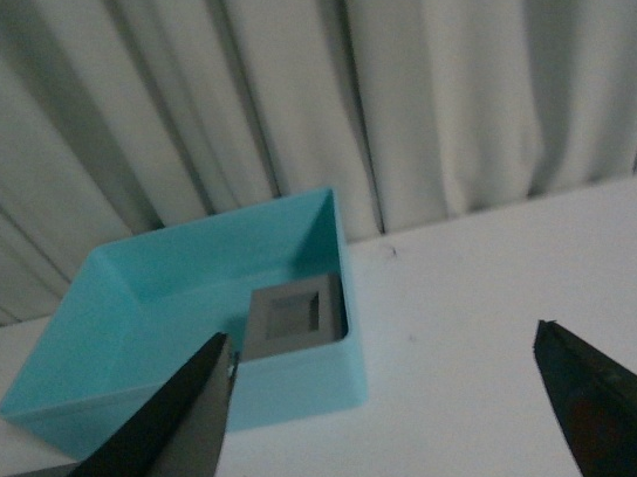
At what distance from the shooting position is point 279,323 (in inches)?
17.07

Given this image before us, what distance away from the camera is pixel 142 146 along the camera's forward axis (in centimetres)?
50.1

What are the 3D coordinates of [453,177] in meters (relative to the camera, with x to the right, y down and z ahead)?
(0.164, -0.074, 0.561)

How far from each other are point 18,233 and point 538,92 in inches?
25.00

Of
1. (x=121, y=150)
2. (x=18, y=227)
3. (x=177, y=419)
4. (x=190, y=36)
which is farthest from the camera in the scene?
(x=18, y=227)

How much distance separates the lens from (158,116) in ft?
1.607

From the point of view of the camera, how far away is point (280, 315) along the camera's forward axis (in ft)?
1.445

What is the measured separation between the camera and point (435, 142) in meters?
0.512

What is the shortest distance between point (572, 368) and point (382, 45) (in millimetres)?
413

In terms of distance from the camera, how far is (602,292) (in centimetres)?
46.6

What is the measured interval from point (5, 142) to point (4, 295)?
0.857 ft

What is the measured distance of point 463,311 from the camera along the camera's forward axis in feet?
1.602

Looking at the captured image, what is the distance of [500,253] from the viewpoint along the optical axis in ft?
1.779

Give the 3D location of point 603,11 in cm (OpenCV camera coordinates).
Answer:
(26.9, -21.5, 42.9)

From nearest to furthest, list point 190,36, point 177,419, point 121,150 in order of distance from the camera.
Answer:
point 177,419 < point 190,36 < point 121,150

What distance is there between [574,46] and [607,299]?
25.6cm

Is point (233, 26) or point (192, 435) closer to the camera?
point (192, 435)

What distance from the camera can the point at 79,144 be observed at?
0.523 metres

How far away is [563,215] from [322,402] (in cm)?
38.0

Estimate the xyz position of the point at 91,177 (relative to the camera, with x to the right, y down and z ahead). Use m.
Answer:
(-0.265, -0.072, 0.547)

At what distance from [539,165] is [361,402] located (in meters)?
0.360

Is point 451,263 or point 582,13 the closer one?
point 582,13

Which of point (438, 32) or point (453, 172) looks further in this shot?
point (453, 172)
